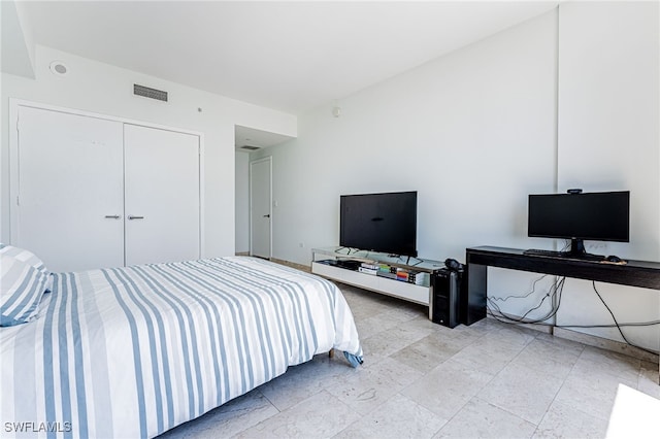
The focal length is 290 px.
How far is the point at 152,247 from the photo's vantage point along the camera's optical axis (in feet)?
12.3

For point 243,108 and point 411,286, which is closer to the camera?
point 411,286

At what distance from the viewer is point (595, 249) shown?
2.29 m

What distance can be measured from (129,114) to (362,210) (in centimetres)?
308

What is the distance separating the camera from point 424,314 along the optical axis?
9.64 feet

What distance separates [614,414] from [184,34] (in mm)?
4187

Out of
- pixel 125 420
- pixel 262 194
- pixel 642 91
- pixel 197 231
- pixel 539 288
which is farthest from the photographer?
pixel 262 194

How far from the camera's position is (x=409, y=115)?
3510 mm

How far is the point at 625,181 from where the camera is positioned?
2141 millimetres

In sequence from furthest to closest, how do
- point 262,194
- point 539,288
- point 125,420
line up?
point 262,194
point 539,288
point 125,420

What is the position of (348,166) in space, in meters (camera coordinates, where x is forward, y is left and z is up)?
(4.30, -0.27, 0.79)

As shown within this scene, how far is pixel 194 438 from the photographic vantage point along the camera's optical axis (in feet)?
4.38

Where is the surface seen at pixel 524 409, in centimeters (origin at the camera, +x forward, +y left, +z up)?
(154, -103, -100)

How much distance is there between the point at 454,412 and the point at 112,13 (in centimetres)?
388

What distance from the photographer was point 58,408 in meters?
1.00

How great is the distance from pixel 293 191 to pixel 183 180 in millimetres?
1874

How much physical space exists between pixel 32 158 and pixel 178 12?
2178 mm

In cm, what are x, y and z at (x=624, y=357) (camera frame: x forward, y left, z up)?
(210, -213, -100)

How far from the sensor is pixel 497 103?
2783 millimetres

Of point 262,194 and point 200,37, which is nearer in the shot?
point 200,37

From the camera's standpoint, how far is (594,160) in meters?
2.27

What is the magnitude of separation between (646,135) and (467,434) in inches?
92.9
